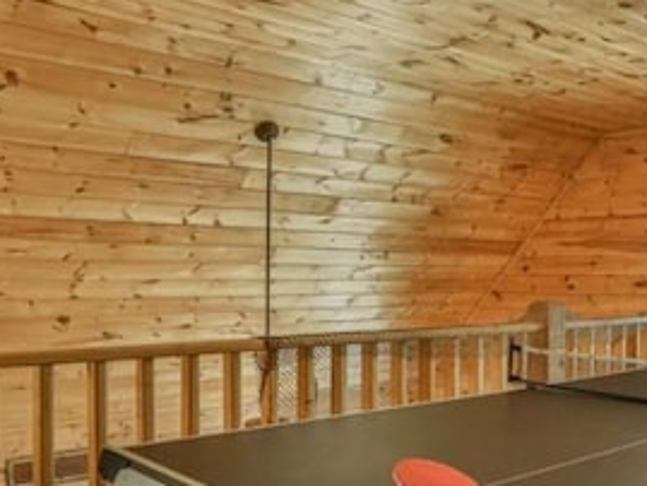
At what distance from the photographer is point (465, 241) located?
6.40m

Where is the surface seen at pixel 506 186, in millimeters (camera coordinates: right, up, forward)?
(1444, 449, 6144)

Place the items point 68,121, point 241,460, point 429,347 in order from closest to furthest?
1. point 241,460
2. point 429,347
3. point 68,121

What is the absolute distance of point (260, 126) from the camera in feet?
15.0

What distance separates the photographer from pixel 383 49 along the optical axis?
4.08 meters

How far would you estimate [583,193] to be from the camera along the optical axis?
6.41m

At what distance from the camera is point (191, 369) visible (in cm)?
255

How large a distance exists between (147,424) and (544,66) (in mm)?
2983

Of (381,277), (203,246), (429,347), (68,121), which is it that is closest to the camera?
(429,347)

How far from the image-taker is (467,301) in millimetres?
6981

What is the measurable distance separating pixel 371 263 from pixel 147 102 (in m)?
2.30

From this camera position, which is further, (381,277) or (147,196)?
(381,277)

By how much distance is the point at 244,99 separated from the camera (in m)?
4.36

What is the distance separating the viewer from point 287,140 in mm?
4732

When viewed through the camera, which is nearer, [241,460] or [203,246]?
[241,460]

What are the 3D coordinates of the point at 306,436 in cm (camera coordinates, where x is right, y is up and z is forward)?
(-3, -44, 182)

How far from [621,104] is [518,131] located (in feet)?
2.45

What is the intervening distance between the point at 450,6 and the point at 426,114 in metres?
1.43

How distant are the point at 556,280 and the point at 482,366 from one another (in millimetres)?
3463

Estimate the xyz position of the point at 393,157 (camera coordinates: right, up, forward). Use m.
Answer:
(0.47, 0.55, 5.20)

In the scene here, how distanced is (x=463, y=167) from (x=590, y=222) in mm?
1477

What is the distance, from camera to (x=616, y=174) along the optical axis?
20.2 ft
